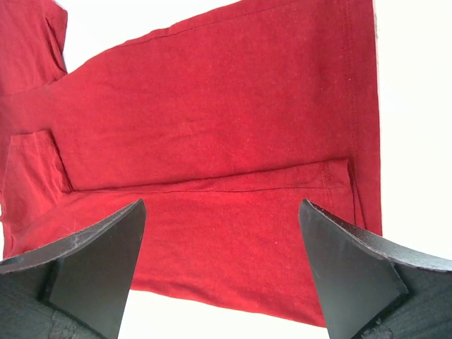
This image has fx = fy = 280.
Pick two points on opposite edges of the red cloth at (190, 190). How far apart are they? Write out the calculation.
Actual size: about 33.0 cm
Edges: (190, 18), (190, 298)
Apparent size = 298 - 18 = 280 px
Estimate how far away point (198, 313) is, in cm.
35.5
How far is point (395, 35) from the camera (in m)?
0.218
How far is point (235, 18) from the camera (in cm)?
26.9
